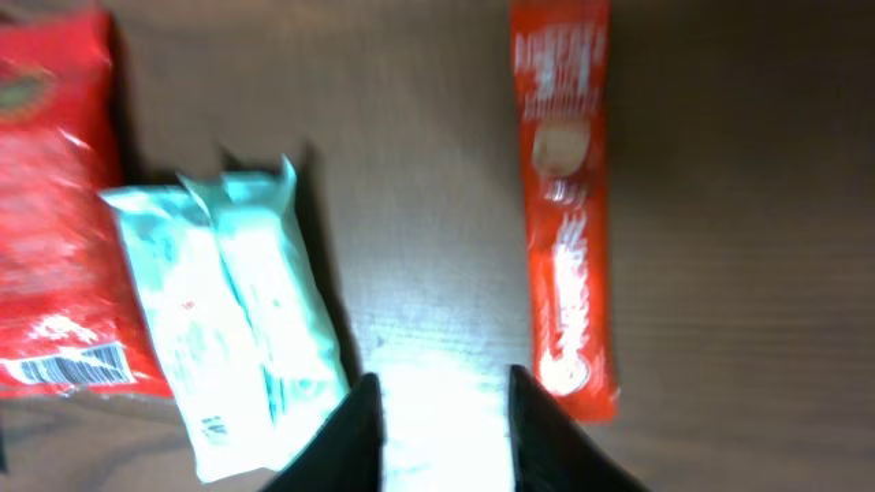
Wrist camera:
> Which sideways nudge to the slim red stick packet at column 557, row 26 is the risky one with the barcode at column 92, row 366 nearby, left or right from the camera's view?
left
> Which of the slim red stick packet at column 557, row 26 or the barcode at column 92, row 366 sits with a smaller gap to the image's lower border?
the barcode
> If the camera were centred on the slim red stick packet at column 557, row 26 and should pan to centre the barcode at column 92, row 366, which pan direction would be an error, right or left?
right
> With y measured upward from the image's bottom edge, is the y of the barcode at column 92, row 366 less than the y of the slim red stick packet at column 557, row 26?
yes
